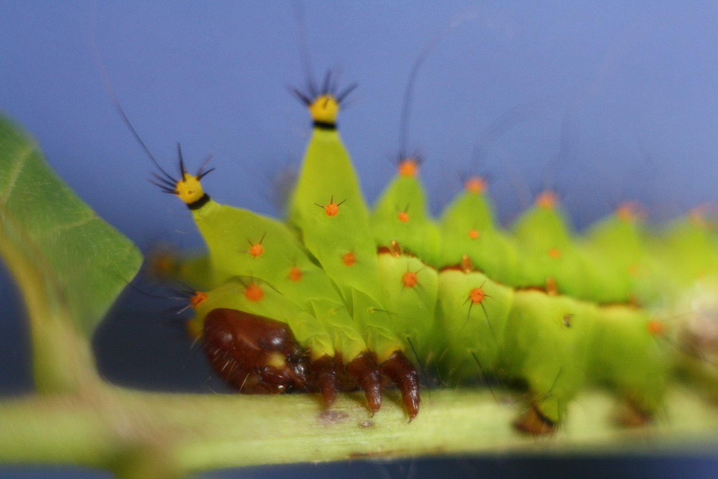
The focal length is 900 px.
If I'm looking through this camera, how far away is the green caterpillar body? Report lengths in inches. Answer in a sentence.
The green caterpillar body is at a depth of 2.0 inches.
